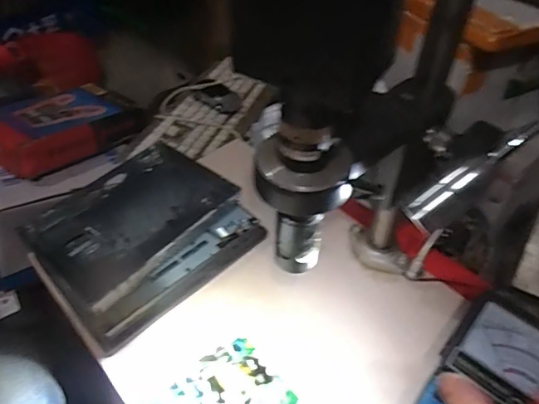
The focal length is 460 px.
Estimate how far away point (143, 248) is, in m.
0.463
